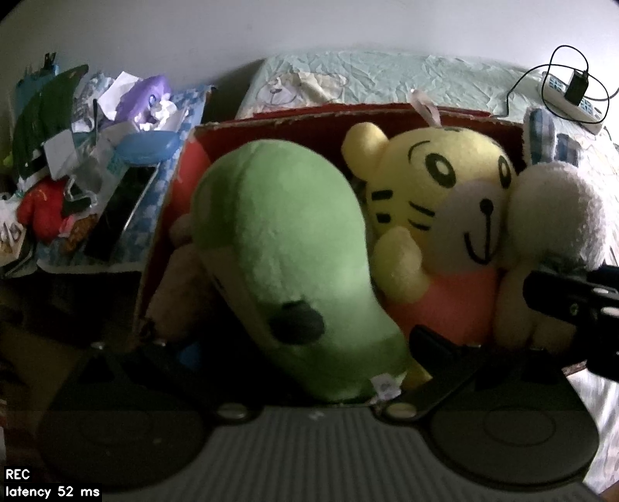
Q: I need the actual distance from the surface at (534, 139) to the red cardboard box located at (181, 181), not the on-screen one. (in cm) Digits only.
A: 24
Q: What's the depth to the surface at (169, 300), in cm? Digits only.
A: 13
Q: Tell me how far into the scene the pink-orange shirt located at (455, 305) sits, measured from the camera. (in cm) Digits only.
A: 16
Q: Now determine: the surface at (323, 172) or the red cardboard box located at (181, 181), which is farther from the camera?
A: red cardboard box located at (181, 181)
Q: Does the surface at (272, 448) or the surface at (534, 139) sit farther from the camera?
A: surface at (534, 139)
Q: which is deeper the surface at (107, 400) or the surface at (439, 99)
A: surface at (439, 99)
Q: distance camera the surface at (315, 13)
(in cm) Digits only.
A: 41
